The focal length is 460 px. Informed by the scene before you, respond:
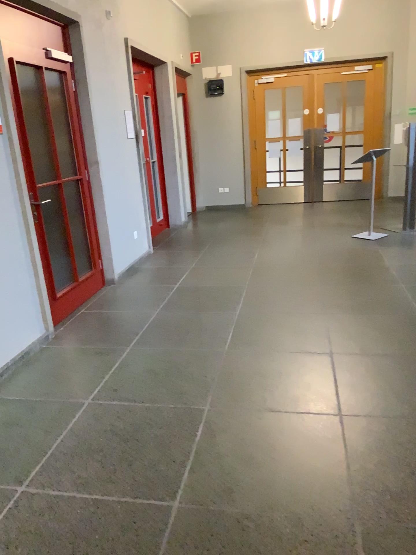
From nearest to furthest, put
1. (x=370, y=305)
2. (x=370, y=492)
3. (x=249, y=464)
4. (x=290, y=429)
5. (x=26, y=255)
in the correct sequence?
(x=370, y=492) → (x=249, y=464) → (x=290, y=429) → (x=26, y=255) → (x=370, y=305)

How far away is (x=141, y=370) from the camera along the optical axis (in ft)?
9.52

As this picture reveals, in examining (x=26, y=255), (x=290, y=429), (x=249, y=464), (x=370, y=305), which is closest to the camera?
(x=249, y=464)

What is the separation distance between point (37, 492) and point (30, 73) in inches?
108

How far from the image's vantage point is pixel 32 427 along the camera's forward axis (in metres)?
2.39

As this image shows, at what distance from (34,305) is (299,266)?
2661 mm

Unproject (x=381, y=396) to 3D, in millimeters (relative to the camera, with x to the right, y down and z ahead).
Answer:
(930, 669, 2455)

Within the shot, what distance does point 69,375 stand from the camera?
2.91 m

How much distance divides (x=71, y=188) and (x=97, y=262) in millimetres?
798

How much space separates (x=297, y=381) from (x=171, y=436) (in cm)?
82

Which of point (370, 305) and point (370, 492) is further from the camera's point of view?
point (370, 305)

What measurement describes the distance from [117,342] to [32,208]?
1.12 metres

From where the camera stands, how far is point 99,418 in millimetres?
2436

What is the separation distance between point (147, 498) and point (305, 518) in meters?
0.63

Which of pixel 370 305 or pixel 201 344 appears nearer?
pixel 201 344

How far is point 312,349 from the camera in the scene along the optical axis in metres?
3.04

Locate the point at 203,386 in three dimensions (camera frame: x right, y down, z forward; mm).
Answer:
(-20, 666, 2678)

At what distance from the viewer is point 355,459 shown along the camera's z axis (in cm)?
201

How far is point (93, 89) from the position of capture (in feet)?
14.3

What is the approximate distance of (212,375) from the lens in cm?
279

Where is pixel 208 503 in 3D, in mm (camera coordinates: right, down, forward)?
(4, 919, 1827)

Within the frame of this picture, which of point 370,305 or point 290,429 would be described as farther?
point 370,305

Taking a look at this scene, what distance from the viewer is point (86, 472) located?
2.04m
